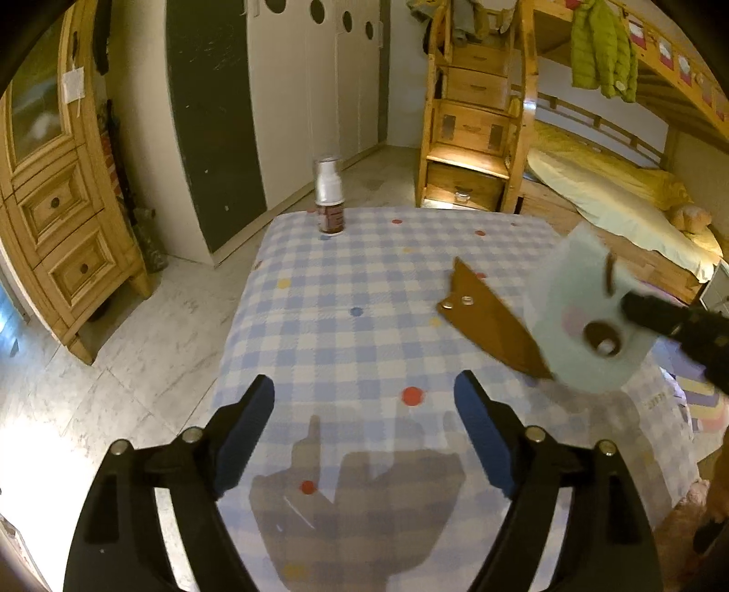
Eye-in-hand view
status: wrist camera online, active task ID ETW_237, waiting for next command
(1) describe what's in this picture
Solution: A gripper's black fingers reach over a table with a checked cover holding a bottle and a brown pointed piece, with a pale item held up at the right and a bunk bed behind.
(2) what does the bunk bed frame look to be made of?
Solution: Wood
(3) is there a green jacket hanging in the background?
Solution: Yes, top right
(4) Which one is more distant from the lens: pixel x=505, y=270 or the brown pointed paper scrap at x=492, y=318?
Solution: pixel x=505, y=270
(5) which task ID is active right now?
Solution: The active task ID is ETW_237.
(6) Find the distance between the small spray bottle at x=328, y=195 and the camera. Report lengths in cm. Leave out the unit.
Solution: 29.8
